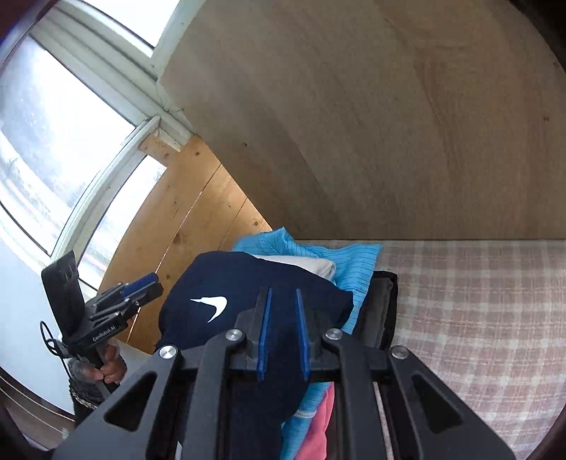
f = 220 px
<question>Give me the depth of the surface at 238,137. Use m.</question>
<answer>~0.304 m</answer>
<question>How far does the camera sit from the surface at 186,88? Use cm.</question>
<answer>~26.6 cm</answer>
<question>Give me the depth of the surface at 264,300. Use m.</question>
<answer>~0.111 m</answer>
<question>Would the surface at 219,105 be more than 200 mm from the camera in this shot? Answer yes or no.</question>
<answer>yes</answer>
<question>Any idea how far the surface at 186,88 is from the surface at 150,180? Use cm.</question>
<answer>~22.0 cm</answer>
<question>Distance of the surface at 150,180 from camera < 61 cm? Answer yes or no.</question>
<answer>yes</answer>
